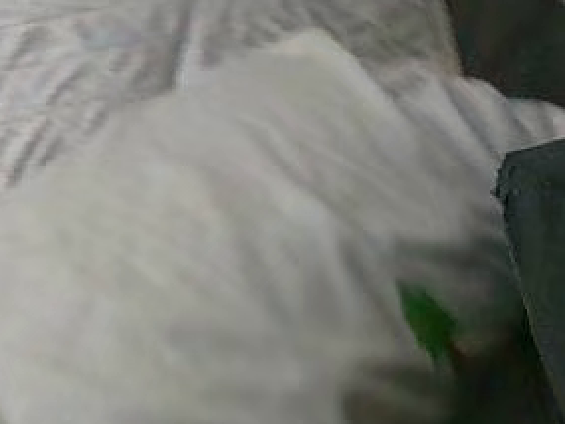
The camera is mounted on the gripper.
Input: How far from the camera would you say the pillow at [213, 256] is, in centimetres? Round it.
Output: ~42 cm
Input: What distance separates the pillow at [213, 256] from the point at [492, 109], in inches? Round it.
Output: ~11 in
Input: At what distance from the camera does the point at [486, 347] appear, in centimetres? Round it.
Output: ~49 cm
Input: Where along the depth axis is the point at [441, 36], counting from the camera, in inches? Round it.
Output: ~40 in
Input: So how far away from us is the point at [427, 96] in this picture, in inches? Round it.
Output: ~23 in
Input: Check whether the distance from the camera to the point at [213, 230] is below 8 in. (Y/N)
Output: N
